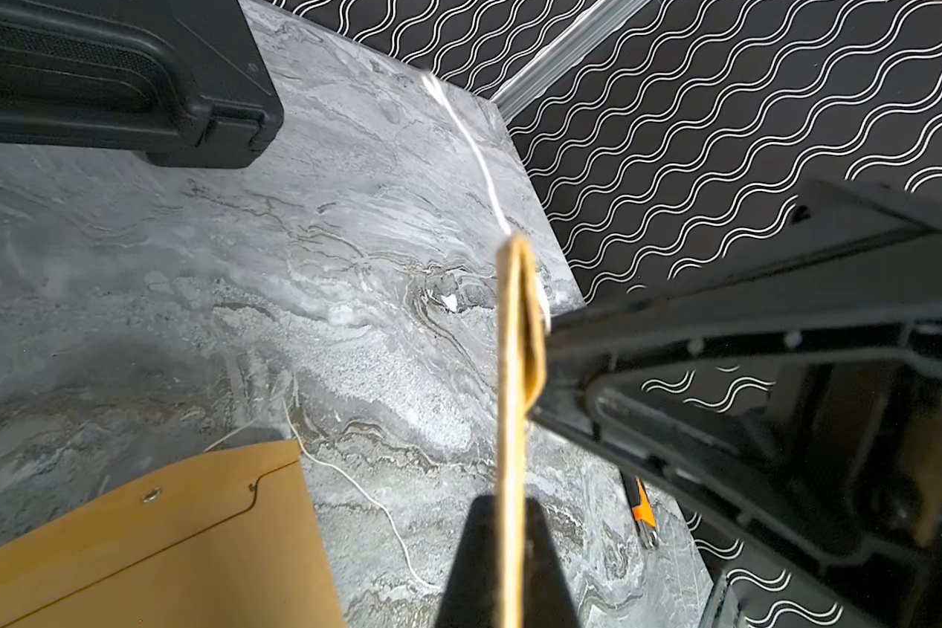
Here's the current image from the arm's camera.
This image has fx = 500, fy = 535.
(1) Would moving the gripper 20 inches in its pointing direction leave it still before the black plastic tool case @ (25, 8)?
Options: No | Yes
Solution: No
(2) how much to move the arm left or right and up or down so it lines up with the black plastic tool case
Options: right: 8.9 inches, then down: 3.0 inches | left: 8.9 inches, then up: 3.0 inches | right: 8.9 inches, then up: 3.0 inches | left: 8.9 inches, then down: 3.0 inches
Solution: left: 8.9 inches, then up: 3.0 inches
